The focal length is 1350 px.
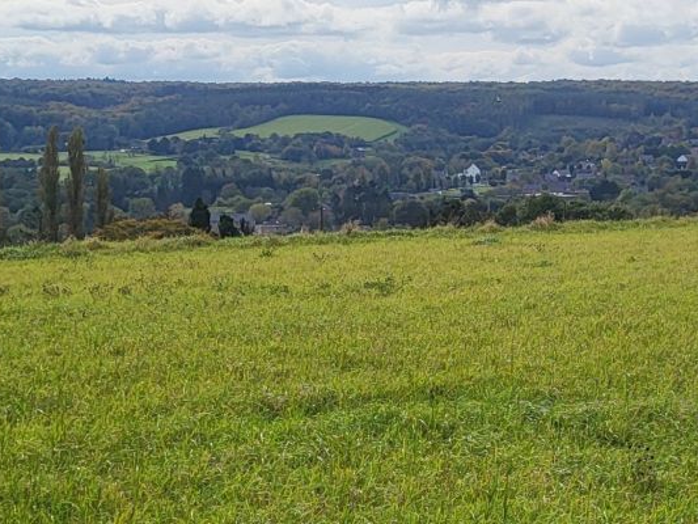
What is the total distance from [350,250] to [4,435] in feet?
46.3

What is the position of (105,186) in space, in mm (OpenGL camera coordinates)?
(-7726, 2420, -44295)

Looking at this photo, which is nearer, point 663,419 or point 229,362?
point 663,419

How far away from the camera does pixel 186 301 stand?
44.0 feet

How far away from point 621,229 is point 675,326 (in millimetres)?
14783

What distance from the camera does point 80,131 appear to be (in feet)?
145

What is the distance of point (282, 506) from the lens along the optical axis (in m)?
5.96

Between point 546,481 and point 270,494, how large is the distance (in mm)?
1297

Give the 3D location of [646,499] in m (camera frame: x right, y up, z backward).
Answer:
(1.35, -1.08, -6.04)

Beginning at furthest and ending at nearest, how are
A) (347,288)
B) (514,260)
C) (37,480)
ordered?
(514,260) → (347,288) → (37,480)

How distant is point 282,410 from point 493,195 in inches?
2534

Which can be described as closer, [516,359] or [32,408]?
[32,408]

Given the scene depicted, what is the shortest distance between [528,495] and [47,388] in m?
3.62

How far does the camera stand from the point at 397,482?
249 inches

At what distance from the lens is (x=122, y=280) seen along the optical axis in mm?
15957

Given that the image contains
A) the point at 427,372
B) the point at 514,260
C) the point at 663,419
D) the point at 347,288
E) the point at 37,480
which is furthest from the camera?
the point at 514,260

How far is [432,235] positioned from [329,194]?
4996cm

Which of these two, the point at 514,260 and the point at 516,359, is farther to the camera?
the point at 514,260

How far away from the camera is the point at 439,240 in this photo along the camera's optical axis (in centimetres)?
2349

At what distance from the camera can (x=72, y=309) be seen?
1276 centimetres

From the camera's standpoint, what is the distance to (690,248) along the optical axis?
66.6 feet

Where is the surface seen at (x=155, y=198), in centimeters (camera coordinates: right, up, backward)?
(-1101, 366, -7918)

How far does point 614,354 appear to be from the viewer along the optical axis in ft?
32.0
